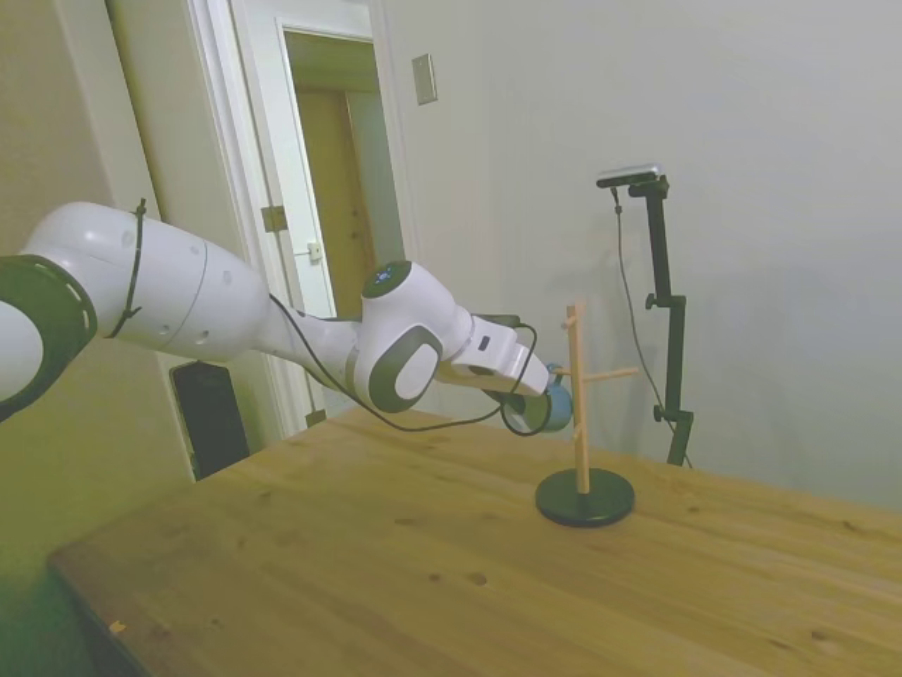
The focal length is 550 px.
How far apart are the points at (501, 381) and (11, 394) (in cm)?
53.5
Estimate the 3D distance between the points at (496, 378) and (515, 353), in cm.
5.6
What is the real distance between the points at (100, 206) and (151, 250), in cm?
5.3
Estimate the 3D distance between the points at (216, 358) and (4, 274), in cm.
18.7
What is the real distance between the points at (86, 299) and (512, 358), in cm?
46.5
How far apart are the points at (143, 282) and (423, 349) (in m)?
0.30
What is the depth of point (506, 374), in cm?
70.6
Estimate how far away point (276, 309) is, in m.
0.64
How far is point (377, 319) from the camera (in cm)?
63.9
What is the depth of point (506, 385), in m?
0.76
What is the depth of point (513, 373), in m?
0.71
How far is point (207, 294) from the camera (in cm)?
47.2
